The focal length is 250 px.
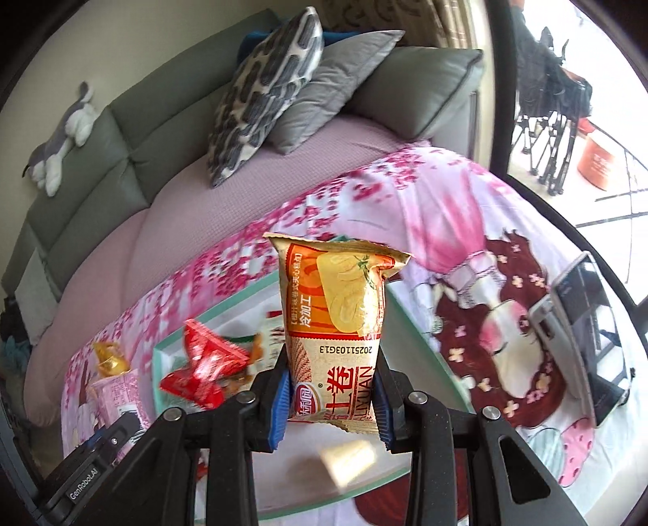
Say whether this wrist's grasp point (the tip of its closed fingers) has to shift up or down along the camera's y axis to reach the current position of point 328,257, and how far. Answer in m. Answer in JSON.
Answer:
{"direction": "up", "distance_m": 0.047}

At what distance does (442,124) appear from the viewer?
0.39 metres

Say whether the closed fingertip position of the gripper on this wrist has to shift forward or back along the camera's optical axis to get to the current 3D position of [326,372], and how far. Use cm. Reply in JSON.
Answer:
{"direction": "back", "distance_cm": 3.7}

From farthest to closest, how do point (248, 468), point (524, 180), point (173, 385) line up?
point (524, 180) → point (173, 385) → point (248, 468)

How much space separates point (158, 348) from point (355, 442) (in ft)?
0.88

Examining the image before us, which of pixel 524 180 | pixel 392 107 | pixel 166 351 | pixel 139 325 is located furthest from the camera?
pixel 524 180

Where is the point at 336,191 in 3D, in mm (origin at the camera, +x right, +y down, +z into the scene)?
(11, -141, 358)

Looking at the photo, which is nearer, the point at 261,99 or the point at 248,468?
the point at 248,468

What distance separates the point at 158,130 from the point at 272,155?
0.63 metres

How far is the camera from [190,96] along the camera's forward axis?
0.61 metres

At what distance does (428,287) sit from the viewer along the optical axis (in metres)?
0.24

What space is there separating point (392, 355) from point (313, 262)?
151 millimetres

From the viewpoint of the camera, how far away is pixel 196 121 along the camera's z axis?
0.64 m

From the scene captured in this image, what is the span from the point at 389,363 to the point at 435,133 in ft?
1.54

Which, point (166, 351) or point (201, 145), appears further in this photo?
point (201, 145)

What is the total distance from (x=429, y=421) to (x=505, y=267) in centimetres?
23.2

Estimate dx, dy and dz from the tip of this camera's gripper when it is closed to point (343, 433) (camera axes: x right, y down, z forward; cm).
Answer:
(1.1, 9.0, 5.7)

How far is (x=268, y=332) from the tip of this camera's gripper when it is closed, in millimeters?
111

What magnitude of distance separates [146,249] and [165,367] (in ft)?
1.12

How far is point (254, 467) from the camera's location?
0.18 metres

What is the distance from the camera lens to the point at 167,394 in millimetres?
242

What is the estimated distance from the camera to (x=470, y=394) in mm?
171

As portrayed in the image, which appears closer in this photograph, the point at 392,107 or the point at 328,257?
the point at 328,257

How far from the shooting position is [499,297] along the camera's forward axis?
0.20m

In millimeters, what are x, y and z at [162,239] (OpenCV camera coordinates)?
(-365, -101, 451)

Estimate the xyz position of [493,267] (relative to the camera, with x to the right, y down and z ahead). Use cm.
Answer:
(17.6, -1.9, 22.4)

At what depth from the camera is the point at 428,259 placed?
255 millimetres
